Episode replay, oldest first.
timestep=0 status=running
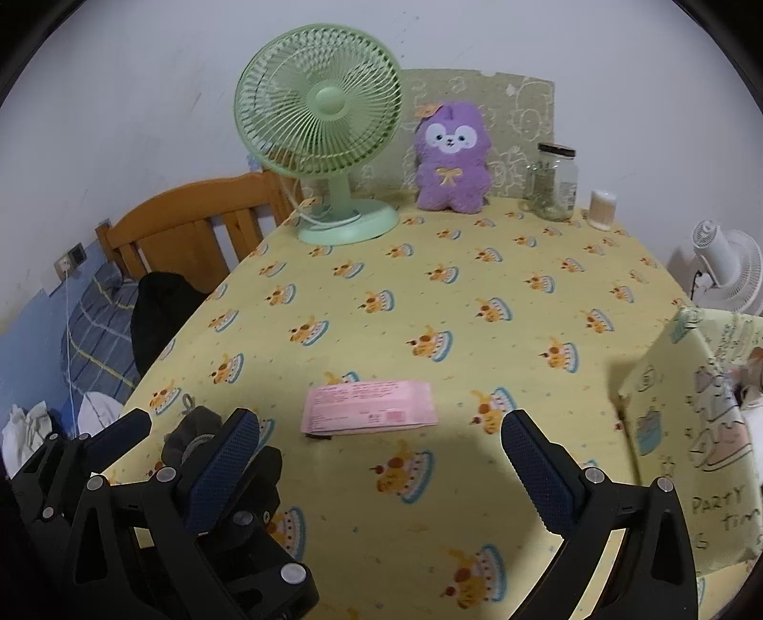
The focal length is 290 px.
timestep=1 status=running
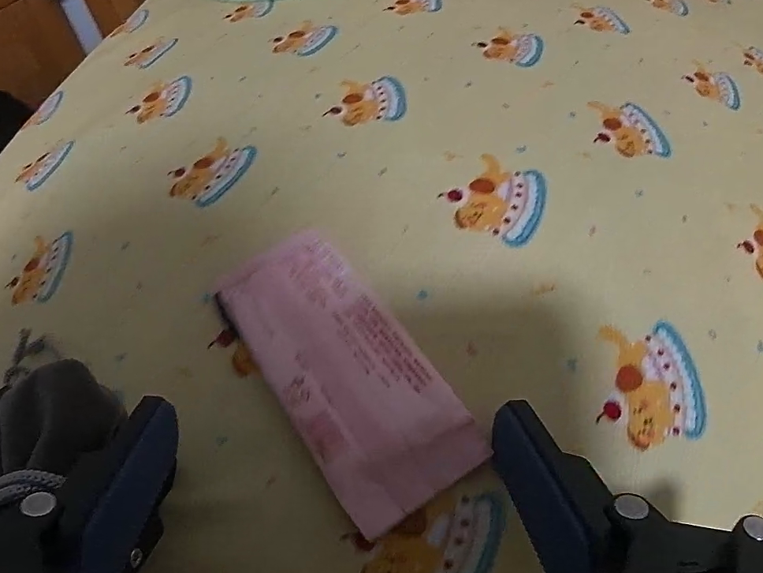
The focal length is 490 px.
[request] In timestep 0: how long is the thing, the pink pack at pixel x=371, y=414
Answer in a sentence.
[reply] The estimated length of the pink pack at pixel x=371, y=414 is 9.3 cm.
